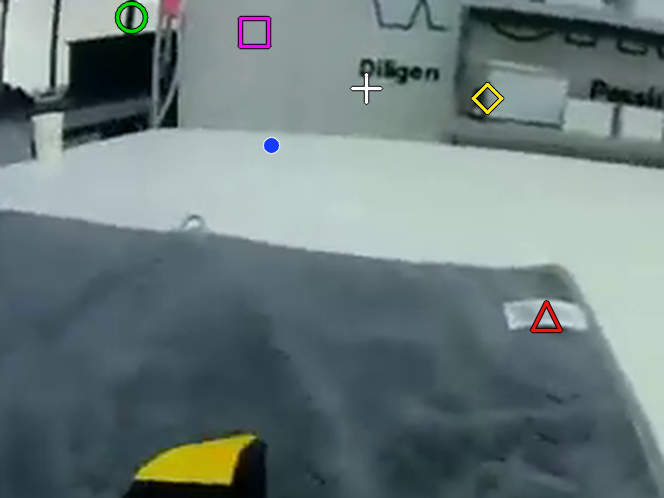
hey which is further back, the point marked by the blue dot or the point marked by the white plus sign point marked by the white plus sign
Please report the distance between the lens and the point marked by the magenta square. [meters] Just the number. 2.78
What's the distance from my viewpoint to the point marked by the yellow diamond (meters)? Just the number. 2.21
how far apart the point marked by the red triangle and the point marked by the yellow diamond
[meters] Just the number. 2.13
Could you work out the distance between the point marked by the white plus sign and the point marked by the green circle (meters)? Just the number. 2.33
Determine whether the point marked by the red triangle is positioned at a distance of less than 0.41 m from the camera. Yes.
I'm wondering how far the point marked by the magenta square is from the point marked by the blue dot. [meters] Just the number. 2.09
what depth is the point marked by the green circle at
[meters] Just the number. 3.63
